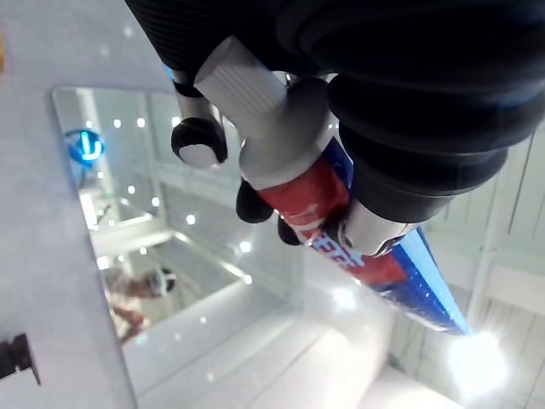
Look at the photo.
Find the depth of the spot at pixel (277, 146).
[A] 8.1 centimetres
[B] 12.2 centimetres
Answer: A
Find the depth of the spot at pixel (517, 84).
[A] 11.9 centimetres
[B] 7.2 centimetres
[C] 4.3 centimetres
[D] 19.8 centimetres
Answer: C
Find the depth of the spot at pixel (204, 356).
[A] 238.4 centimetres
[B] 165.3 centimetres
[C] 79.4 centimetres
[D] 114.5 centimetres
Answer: C
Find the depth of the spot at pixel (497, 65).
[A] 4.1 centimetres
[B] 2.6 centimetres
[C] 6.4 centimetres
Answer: A
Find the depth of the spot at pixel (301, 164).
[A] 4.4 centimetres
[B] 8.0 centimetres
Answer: B
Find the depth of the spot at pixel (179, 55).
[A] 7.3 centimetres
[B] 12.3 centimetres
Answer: A
